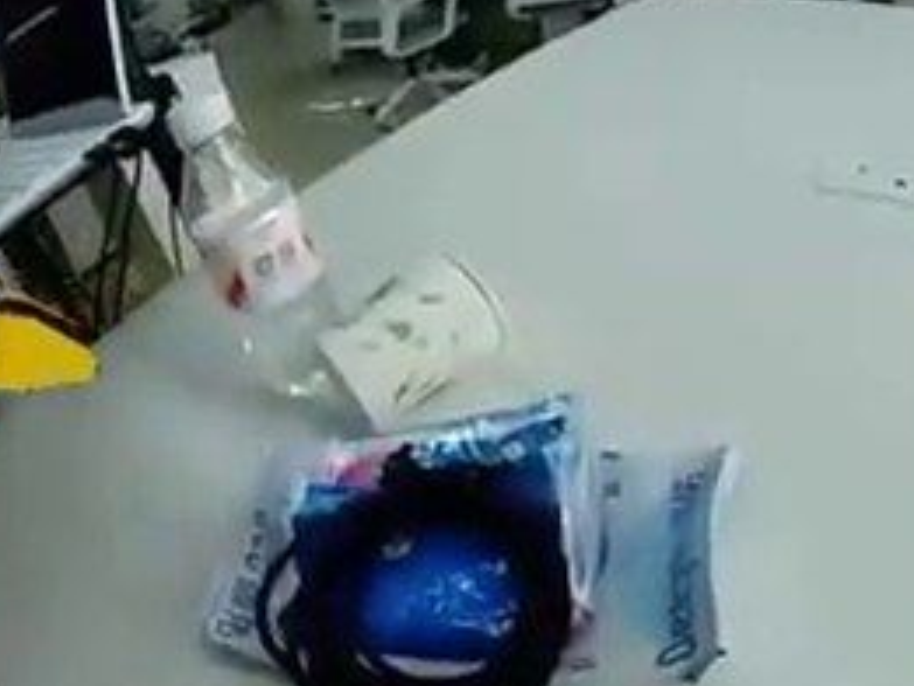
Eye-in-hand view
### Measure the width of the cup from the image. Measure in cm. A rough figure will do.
Around 6 centimeters, I'd say.

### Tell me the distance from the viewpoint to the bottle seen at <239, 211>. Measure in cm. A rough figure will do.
About 34 centimeters from the camera.

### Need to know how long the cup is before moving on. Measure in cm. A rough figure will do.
I'd say 8 centimeters.

